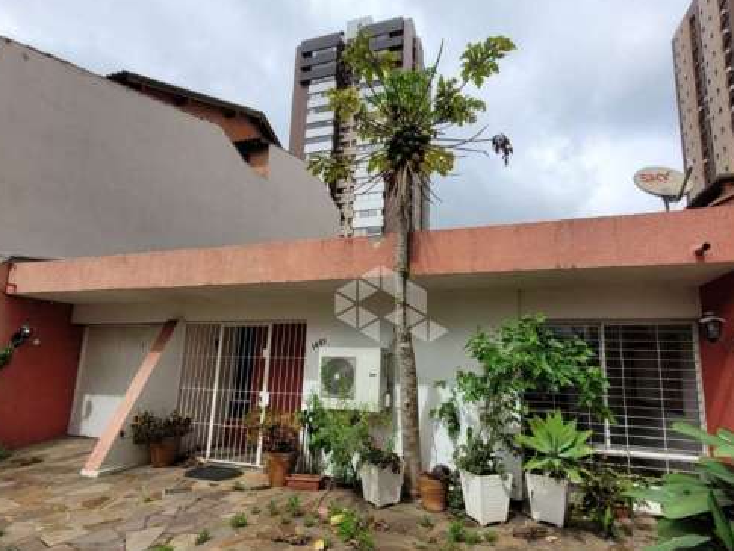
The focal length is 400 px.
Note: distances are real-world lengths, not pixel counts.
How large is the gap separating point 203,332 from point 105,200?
540 cm

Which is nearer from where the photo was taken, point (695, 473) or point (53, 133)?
point (695, 473)

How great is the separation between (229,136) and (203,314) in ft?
31.0

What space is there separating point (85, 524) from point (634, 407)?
6956 millimetres

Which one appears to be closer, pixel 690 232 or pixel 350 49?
pixel 690 232

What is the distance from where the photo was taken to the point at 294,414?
21.3 feet

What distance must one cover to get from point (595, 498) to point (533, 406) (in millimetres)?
1397

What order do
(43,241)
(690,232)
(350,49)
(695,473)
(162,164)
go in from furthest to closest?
1. (162,164)
2. (43,241)
3. (350,49)
4. (690,232)
5. (695,473)

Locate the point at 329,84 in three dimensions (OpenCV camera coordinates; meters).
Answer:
(-4.86, -25.62, 57.04)

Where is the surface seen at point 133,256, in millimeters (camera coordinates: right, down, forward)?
(-3906, -285, 7123)

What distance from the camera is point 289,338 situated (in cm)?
734

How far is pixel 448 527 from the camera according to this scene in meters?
4.38

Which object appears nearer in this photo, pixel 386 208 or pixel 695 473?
pixel 695 473

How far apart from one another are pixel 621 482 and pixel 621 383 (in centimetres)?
141

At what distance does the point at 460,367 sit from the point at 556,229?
230cm

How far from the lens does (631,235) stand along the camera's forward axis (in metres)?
4.46

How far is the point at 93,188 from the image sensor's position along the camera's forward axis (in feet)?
35.2

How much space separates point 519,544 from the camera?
397 centimetres

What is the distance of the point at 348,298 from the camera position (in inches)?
258

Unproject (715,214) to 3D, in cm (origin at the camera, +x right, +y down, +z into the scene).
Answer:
(381, -66, 423)

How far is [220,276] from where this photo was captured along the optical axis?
6373 mm

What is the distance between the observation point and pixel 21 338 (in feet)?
27.0

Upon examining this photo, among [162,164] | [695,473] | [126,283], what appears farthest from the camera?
[162,164]
